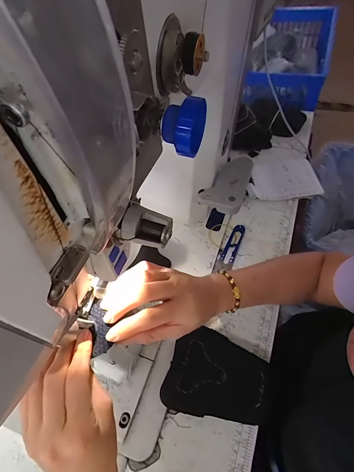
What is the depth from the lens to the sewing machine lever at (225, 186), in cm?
45.4
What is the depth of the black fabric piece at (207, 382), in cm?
37.0
